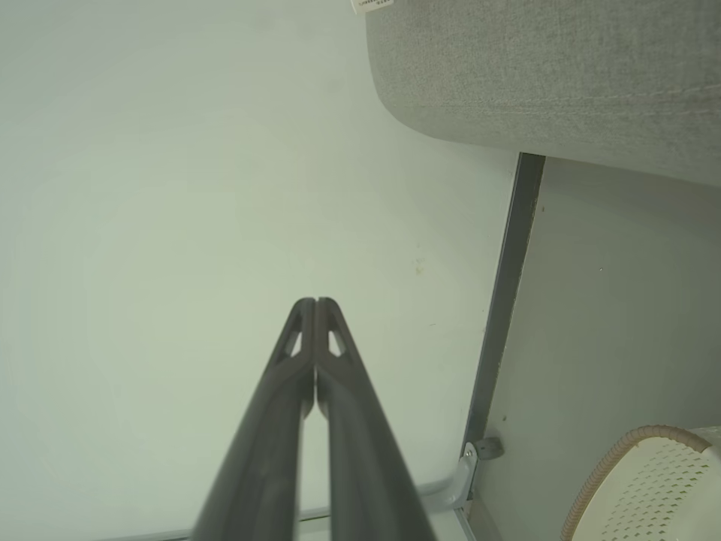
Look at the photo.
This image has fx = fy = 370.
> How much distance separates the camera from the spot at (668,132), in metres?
About 0.157 metres
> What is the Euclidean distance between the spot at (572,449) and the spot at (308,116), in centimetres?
About 72.0 centimetres
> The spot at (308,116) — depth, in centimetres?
About 55.0 centimetres
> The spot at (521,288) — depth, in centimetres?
About 77.1 centimetres
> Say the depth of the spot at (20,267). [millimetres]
About 511 millimetres
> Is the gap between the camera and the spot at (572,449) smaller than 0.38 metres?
No
